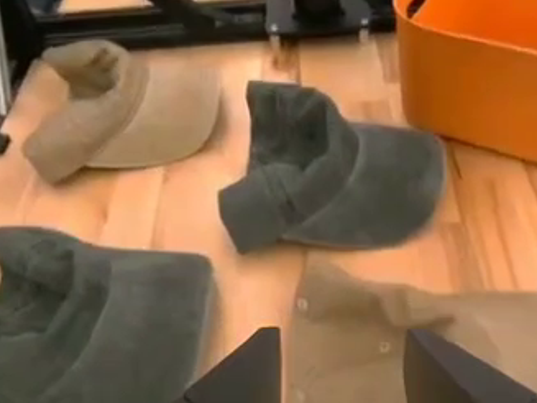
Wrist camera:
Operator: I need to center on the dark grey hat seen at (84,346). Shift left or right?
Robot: Looks like left.
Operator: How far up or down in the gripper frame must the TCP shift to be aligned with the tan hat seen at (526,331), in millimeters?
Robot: The gripper should go 110 millimeters down.
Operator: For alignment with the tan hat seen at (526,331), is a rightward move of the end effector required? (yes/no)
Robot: Yes
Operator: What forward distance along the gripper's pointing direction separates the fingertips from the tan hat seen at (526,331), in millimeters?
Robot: 213 millimeters in the pointing direction.
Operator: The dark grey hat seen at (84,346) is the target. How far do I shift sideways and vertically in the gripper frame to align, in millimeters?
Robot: Go 160 millimeters left and 131 millimeters down.
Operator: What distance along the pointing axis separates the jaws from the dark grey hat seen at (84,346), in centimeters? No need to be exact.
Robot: Still 23 centimeters.
